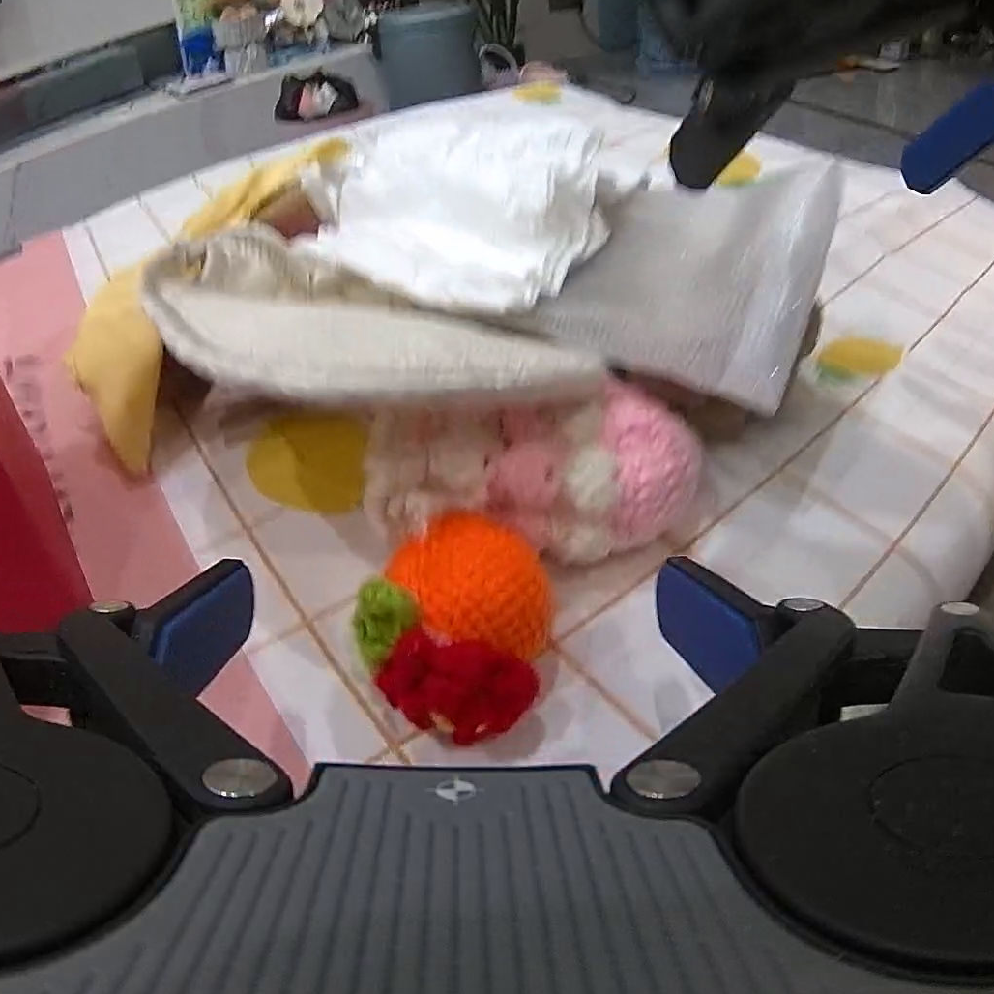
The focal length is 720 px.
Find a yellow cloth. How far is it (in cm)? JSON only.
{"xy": [114, 359], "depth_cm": 23.5}
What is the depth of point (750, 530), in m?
0.209
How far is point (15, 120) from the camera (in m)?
1.496
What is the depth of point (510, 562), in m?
0.165
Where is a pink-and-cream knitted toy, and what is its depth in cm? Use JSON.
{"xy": [587, 482], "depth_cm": 19.1}
